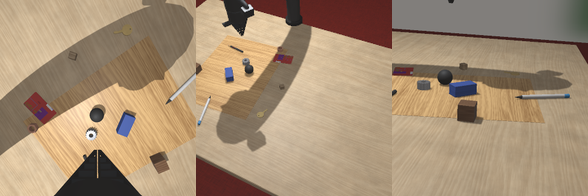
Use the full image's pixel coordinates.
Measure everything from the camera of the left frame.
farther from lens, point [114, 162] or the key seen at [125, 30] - point [114, 162]
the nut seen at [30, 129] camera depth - 36.1 cm
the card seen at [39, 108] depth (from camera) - 35.7 cm
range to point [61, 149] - 37.7 cm
